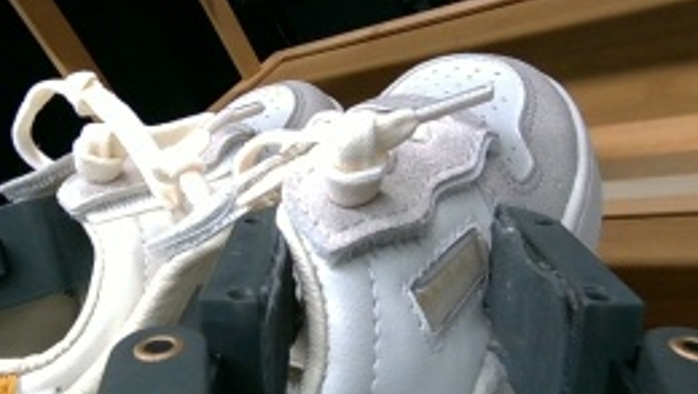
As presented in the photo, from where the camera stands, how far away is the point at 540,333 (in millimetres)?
79

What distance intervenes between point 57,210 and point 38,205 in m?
0.012

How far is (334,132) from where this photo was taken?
95mm

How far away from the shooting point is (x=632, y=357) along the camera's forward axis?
71 millimetres

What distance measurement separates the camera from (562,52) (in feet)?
0.954

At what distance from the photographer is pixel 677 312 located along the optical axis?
0.352 m

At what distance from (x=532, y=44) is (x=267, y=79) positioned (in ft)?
0.729

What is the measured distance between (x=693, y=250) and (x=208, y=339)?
15.74 inches

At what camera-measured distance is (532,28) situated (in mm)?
334

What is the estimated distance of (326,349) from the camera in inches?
3.31

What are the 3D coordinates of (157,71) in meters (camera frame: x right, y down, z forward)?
(-0.515, -0.338, 1.567)

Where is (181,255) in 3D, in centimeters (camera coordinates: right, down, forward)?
(-3.2, 1.1, 11.2)

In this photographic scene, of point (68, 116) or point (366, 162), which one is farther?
point (68, 116)

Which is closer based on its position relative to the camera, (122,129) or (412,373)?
(412,373)

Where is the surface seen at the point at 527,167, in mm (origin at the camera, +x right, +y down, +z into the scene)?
(39, -6, 130)

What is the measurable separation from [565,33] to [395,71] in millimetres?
98

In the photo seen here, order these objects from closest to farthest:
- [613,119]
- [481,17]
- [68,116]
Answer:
[613,119] → [481,17] → [68,116]

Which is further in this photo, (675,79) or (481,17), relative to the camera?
(481,17)

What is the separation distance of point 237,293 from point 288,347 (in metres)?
0.016

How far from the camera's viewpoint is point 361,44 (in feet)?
1.439

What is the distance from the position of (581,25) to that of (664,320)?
0.183m

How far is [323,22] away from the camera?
5.542 ft

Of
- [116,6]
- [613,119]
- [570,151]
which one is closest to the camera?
[570,151]
